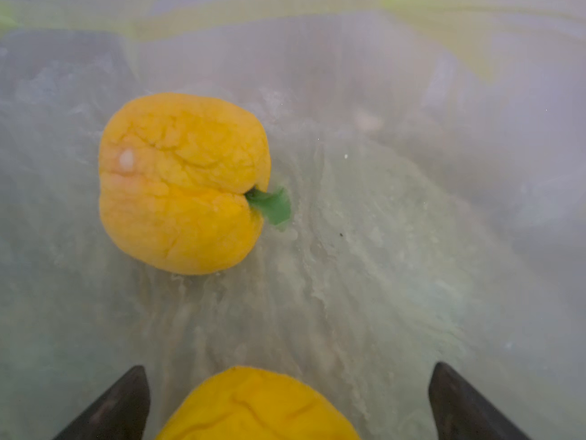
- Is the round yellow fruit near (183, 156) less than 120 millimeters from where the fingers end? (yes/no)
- yes
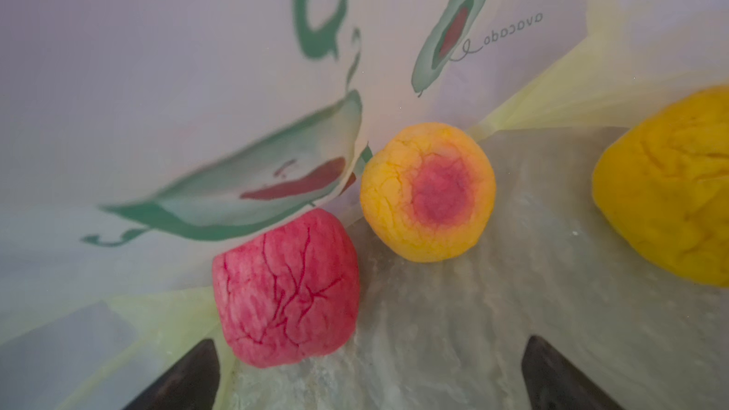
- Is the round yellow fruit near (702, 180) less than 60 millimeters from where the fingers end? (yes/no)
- no
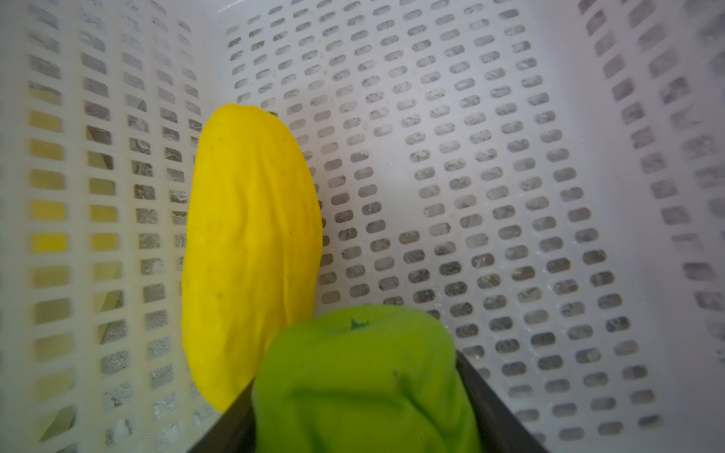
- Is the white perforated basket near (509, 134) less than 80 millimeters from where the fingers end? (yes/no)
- no
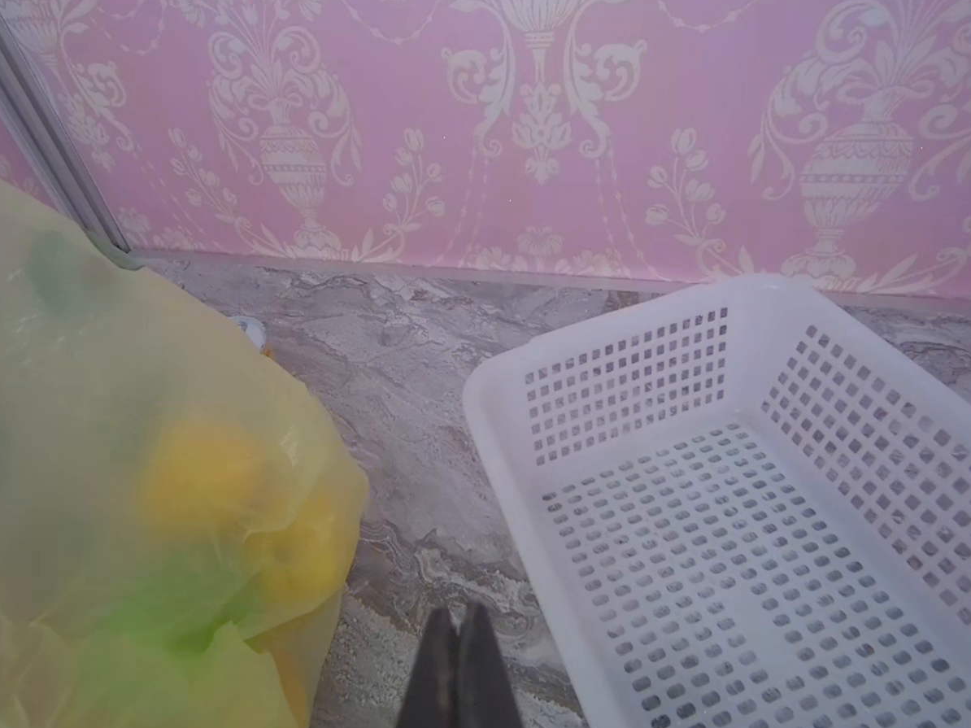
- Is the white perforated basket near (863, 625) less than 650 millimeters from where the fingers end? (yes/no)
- yes
